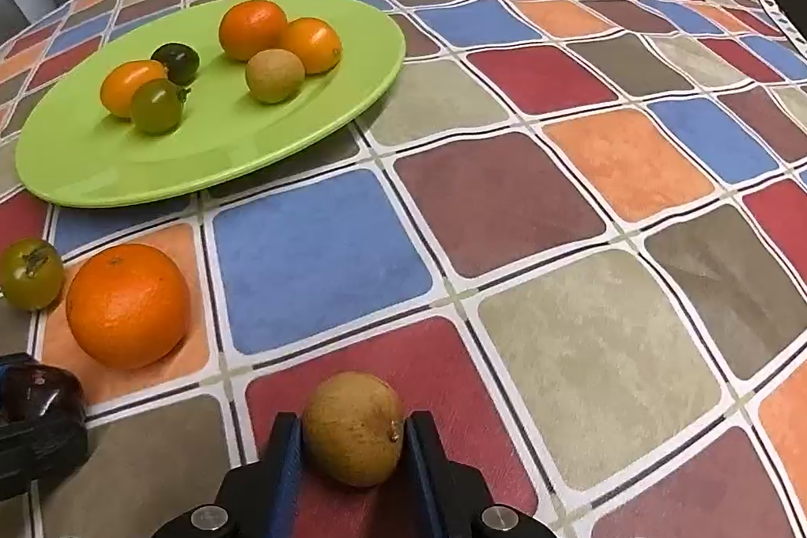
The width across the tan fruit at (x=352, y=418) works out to 2.4 cm.
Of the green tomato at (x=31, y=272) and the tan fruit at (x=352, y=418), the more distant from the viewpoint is the green tomato.
